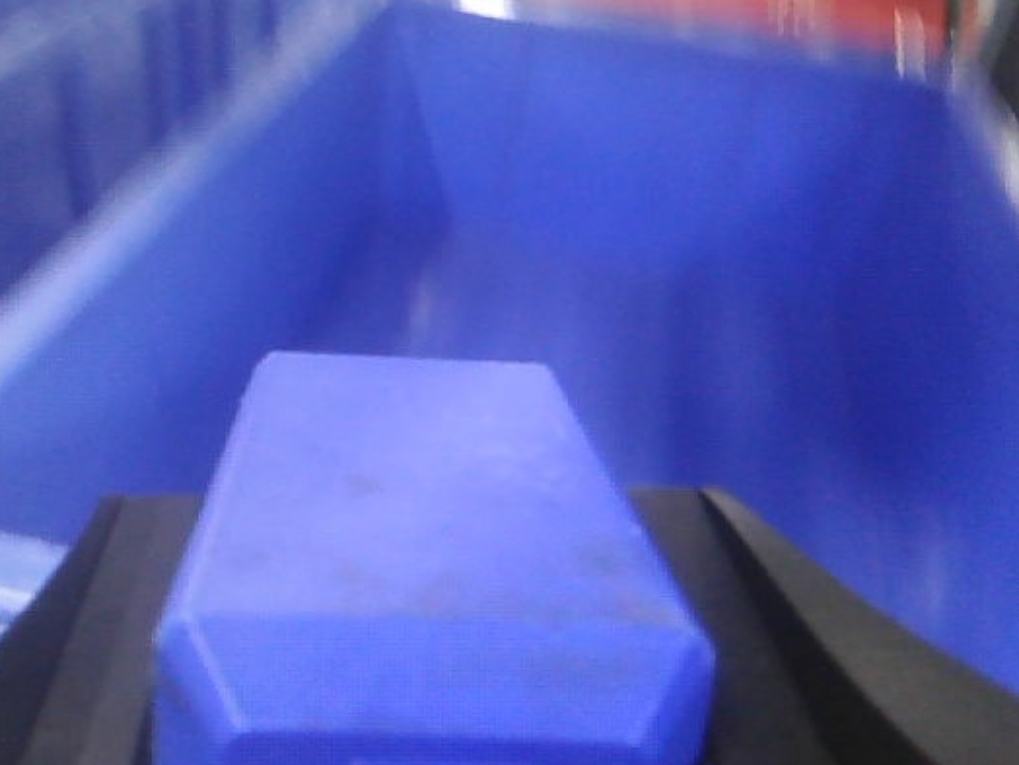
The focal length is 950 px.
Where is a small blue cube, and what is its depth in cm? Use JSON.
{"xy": [424, 604], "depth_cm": 7.0}
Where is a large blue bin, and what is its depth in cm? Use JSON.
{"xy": [757, 254], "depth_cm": 62.5}
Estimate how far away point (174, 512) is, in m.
0.10
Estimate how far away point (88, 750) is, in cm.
6.9
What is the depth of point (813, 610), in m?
0.08
